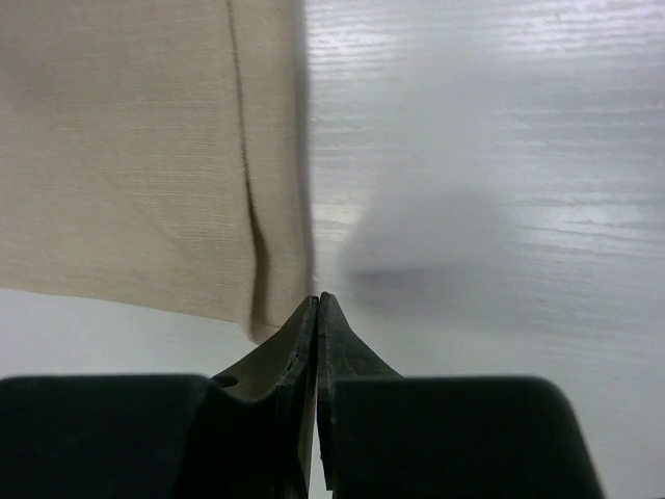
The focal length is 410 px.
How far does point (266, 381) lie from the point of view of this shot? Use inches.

3.0

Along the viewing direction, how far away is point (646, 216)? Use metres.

0.131

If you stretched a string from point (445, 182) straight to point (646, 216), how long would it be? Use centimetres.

6.4

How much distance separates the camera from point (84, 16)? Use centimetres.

15.2

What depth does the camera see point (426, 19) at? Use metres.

0.126

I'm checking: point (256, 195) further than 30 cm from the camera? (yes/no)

No

